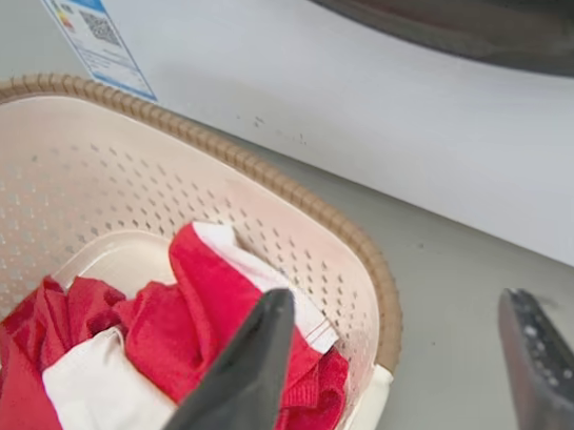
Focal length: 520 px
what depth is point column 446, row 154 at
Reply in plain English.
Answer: Its depth is about 33.3 cm.
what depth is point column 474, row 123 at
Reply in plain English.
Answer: Its depth is about 29.6 cm.
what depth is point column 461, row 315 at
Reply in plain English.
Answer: Its depth is about 37.8 cm.
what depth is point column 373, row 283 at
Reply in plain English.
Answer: Its depth is about 28.1 cm.
